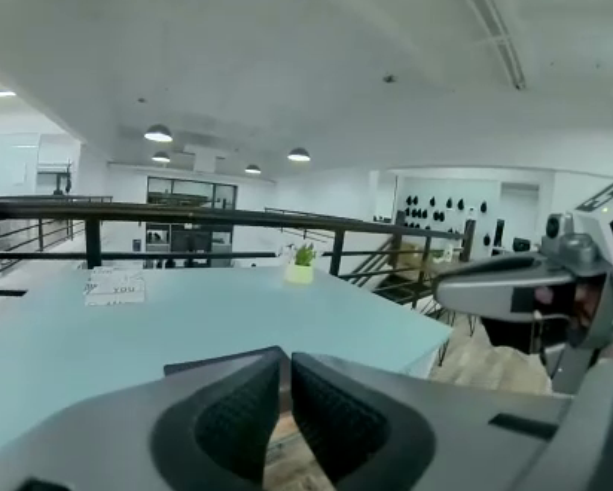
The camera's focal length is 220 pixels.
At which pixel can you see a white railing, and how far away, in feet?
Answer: I'd need a view that shows the white railing, and this one doesn't.
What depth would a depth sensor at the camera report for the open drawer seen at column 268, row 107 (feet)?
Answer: This photo doesn't show any open drawer.
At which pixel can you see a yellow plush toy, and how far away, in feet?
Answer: No yellow plush toy in view, so I can't say.
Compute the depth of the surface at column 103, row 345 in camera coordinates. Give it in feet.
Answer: 1.0 feet
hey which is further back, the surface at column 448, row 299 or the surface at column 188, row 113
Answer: The surface at column 188, row 113
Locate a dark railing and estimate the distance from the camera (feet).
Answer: column 250, row 217, 3.6 feet
